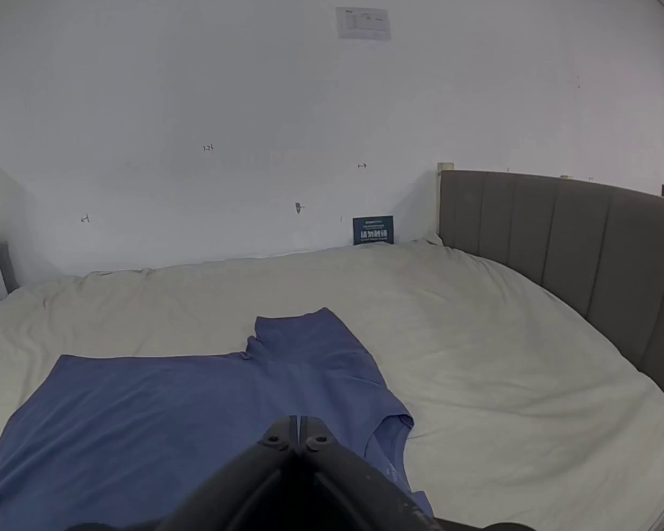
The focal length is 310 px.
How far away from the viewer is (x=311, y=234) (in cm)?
124.6

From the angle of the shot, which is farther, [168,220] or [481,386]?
[168,220]

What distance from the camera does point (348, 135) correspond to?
115.7 cm

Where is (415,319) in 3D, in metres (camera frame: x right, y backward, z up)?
(0.173, -0.609, -0.109)

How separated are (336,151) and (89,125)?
109.1 centimetres

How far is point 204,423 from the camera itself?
0.358 meters

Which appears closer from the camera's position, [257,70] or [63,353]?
[63,353]

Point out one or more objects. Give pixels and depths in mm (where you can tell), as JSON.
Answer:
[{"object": "shirt", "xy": [151, 408], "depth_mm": 372}, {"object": "grey padded headboard", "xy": [598, 281]}]

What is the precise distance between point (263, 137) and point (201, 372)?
0.942m

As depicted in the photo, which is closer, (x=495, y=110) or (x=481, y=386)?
(x=481, y=386)

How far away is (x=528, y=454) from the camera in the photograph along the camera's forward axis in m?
0.275

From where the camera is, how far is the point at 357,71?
3.557 feet

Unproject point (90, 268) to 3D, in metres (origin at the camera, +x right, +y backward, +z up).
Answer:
(-1.116, -1.124, 0.004)

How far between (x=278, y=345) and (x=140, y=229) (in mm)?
984

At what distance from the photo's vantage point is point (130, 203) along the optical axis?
109.0cm

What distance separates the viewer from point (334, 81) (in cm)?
108.6

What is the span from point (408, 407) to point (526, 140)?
147.5 centimetres

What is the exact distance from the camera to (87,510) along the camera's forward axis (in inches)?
7.56
